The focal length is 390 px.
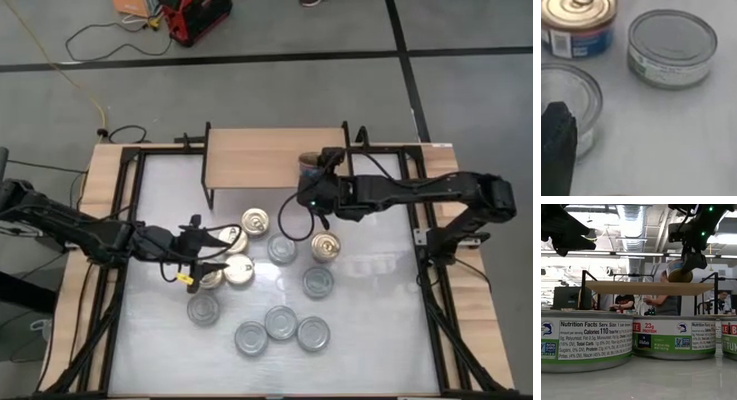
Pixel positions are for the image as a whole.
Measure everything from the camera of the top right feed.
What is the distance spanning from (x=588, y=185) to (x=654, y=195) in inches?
1.92

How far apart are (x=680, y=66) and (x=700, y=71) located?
2.5 centimetres

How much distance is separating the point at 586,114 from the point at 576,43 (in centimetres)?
9.5

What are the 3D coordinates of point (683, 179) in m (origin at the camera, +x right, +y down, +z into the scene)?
(0.033, 0.062, 0.311)

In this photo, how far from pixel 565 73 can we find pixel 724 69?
16.6 centimetres

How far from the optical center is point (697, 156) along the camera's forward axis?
327 mm

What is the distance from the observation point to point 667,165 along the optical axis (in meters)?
0.32

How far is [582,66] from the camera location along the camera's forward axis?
0.39 metres

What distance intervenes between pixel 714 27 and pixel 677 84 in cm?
11.9

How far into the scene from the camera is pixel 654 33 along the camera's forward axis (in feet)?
1.25

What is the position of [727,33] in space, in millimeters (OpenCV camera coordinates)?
(101, -74, 446)

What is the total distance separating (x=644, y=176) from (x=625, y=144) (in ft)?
0.11

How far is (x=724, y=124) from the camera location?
35.3cm

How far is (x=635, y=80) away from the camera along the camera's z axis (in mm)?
379

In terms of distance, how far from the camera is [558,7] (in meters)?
0.38

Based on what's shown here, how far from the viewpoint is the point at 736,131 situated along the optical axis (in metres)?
0.35

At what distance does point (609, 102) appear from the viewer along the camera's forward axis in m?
0.36

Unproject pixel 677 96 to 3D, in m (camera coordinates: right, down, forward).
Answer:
(0.035, -0.002, 0.370)
